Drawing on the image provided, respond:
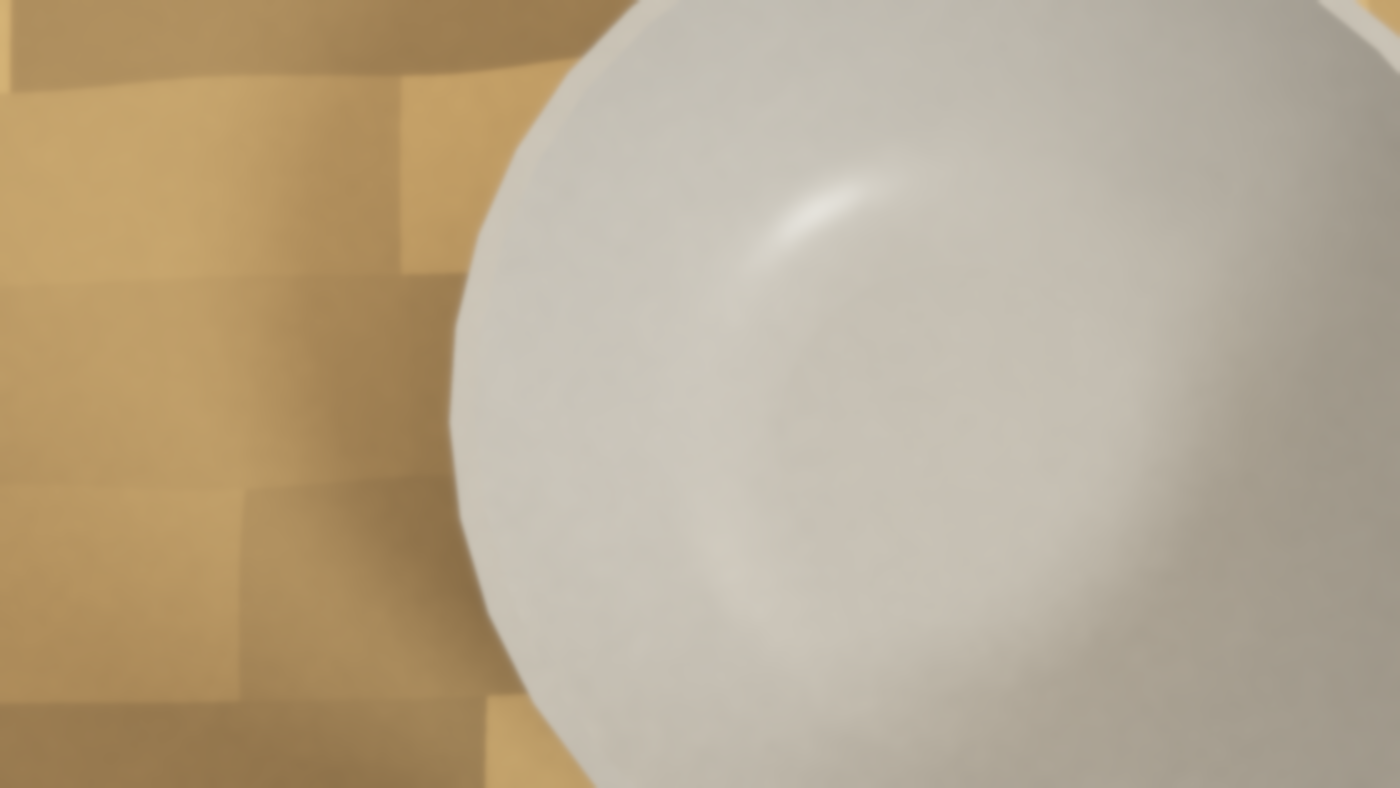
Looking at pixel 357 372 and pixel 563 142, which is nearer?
pixel 563 142

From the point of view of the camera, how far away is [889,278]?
0.794ft

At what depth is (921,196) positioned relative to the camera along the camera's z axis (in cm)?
24.3

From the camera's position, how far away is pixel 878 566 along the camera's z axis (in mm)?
235

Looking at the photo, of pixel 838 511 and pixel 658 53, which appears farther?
pixel 838 511

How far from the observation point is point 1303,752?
0.21 m

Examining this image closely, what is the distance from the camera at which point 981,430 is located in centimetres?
23.8

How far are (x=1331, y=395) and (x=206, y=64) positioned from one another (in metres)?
0.17

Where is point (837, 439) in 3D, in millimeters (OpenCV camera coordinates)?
(19, 6, 238)

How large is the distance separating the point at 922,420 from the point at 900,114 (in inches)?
1.67

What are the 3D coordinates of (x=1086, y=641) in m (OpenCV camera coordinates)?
(0.052, 0.034, 0.233)

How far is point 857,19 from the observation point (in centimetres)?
22.6

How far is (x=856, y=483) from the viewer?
237mm

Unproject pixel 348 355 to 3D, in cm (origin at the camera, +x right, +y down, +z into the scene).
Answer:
(-5.0, -0.5, 24.5)

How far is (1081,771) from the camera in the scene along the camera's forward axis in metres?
0.22

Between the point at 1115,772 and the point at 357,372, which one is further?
the point at 357,372

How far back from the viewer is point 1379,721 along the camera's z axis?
0.20 metres

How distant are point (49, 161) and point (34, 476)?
4.6cm

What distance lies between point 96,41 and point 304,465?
0.07 metres

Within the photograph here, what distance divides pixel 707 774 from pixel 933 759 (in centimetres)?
3.4

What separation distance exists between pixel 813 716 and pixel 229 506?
3.42 inches
